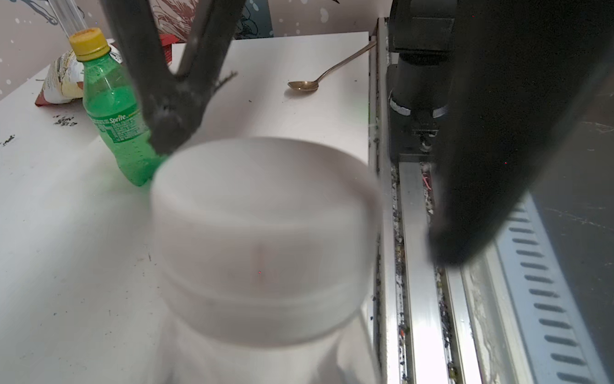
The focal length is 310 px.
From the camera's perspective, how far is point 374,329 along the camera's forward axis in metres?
0.247

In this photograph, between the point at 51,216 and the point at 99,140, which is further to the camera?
the point at 99,140

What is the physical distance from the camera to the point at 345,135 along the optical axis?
1.328 ft

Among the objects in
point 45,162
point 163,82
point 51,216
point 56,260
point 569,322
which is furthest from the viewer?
point 45,162

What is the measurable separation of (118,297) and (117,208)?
11.5cm

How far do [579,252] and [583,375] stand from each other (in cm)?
9.7

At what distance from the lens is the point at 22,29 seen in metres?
0.609

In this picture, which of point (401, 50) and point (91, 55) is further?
point (401, 50)

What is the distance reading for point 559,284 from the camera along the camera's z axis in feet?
0.865

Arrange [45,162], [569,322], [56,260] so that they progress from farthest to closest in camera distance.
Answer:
1. [45,162]
2. [56,260]
3. [569,322]

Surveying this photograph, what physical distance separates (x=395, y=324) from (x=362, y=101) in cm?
29.6

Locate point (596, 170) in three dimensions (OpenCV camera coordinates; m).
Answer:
(0.272, -0.018, 0.340)

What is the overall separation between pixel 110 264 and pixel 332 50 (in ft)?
1.568

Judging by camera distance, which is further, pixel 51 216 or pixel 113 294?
pixel 51 216

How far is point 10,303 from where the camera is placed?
255 mm

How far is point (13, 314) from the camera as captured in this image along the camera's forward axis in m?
0.248

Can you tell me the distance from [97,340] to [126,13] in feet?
0.868

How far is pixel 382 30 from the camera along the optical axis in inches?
23.60

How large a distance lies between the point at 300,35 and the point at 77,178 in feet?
1.709

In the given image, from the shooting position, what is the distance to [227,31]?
8.3 cm

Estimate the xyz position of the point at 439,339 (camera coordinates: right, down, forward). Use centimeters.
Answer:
(9.4, 10.1, 24.0)

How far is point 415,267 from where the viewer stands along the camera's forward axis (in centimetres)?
27.9

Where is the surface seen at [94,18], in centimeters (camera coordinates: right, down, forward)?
(-53.3, -40.7, 71.3)
